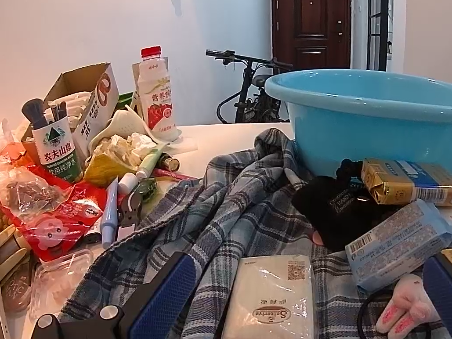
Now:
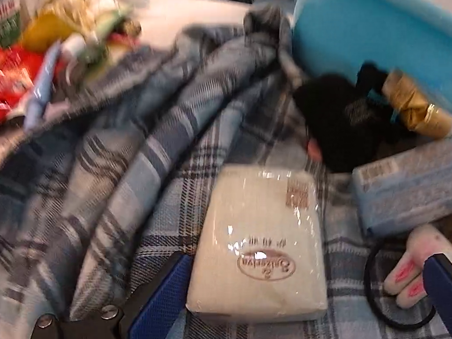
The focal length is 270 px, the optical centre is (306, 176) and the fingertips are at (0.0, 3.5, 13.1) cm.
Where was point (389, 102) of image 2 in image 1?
[366, 186]
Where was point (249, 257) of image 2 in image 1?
[260, 310]
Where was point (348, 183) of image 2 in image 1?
[345, 257]
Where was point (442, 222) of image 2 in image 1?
[421, 269]
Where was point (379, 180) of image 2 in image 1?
[362, 249]
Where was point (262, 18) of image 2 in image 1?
[268, 140]
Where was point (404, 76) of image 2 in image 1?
[370, 163]
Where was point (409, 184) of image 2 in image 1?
[383, 246]
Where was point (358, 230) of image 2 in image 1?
[355, 290]
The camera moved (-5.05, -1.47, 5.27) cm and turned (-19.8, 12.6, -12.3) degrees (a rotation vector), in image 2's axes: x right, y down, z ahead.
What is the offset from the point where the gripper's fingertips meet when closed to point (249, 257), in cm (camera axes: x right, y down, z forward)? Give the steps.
In image 1: (260, 310)
Lens distortion: too large to triangulate
Depth ≈ 10.4 cm
Right of the camera ≈ -2.3 cm
Down from the camera ≈ 3.3 cm
Offset = (right, down, depth) - fingertips = (-2.3, 3.3, 10.4) - (0.0, 3.5, 13.1) = (-2.3, -0.2, -2.7) cm
If I closed now, would that point be between the fingertips? maybe
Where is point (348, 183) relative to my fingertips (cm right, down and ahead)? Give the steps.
In image 1: (345, 257)
Lens distortion: small
Without the rotation = (345, 257) rotated by (19.8, -12.6, 12.3) degrees = (277, 161)
Shift in x = 277 - 348 = -71 px
Pixels from centre = 277 - 306 = -29 px
Depth = (focal length × move right - pixels from centre × move ahead) / shift = (270 × (-5.05) - (-29) × 5.27) / (-71) = (-1363.5 - (-152.83)) / (-71) = -1210.67 / (-71) = 17.1 cm
Right of the camera = (x - centre x) × depth / focal length = (348 - 306) × 17.1 / 270 = 2.7 cm
Down from the camera = (y - centre y) × depth / focal length = (183 - 176) × 17.1 / 270 = 0.4 cm
Offset = (right, down, depth) - fingertips = (2.7, 0.4, 17.1) - (0.0, 3.5, 13.1) = (2.7, -3.1, 4.0) cm
If I closed now, would that point be between the fingertips? no
